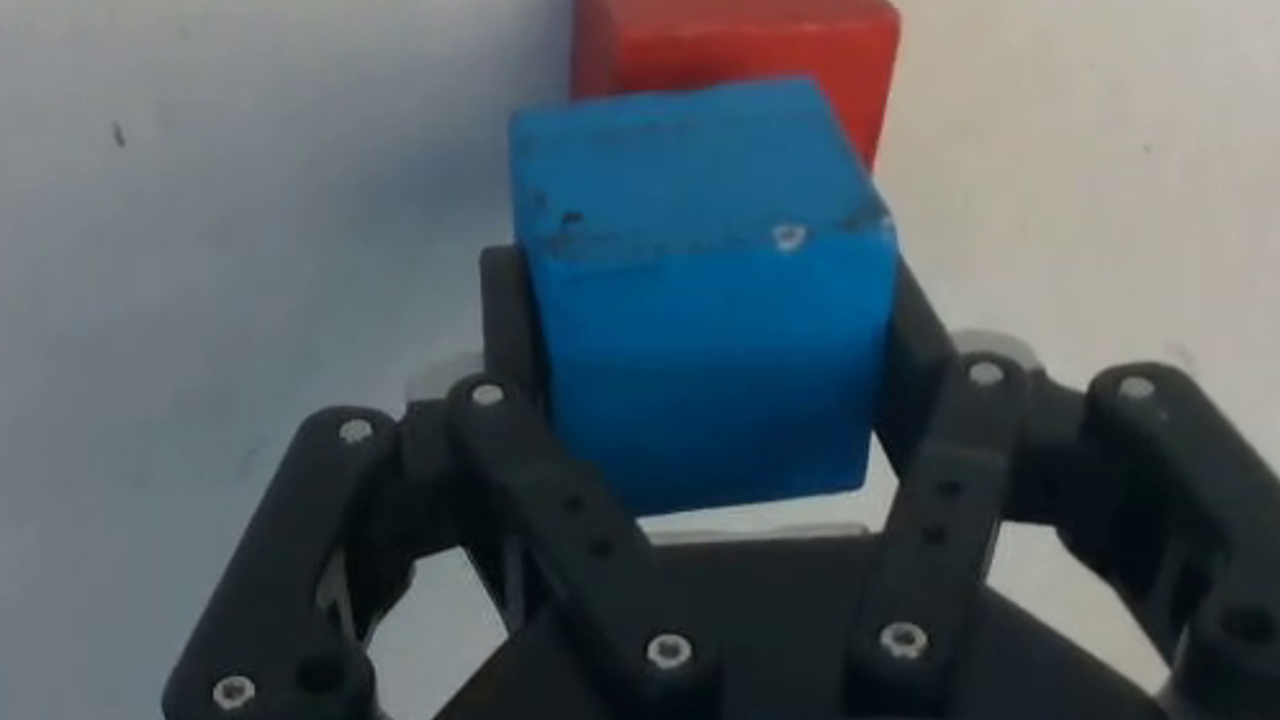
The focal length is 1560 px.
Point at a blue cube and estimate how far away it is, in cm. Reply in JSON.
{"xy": [702, 232], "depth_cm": 20.1}
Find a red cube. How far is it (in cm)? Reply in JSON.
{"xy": [687, 6], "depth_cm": 27.4}
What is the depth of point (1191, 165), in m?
0.353
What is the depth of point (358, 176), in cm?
33.3
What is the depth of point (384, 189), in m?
0.335
